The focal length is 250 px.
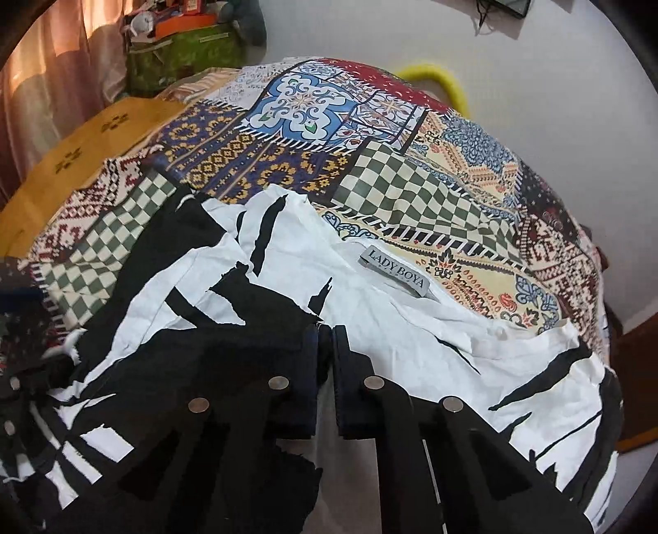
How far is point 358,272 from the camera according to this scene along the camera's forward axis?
5.88 inches

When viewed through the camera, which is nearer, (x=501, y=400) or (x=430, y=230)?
(x=501, y=400)

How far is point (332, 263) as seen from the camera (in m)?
0.15

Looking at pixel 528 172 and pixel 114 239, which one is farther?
pixel 528 172

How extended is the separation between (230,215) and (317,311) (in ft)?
0.34

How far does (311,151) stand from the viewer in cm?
26.0

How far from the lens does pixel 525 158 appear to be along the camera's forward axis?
78.4 cm

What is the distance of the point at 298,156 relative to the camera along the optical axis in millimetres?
261

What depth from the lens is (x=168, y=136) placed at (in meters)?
0.25

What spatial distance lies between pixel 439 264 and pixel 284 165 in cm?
19.2

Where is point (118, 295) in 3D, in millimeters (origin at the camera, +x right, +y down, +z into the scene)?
(-121, 14, 116)

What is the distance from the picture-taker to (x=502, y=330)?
11.3 centimetres

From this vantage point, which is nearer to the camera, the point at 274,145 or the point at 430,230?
the point at 430,230

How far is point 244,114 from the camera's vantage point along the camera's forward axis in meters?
0.29

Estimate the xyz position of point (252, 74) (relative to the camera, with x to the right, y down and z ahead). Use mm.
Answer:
(-114, -328, 314)

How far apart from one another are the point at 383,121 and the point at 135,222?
0.32 metres

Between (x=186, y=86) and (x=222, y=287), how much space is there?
2.280 ft

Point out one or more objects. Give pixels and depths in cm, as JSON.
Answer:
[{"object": "black-and-white garment", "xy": [370, 329], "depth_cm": 12.3}, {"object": "patchwork bedspread", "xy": [411, 185], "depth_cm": 23.4}]
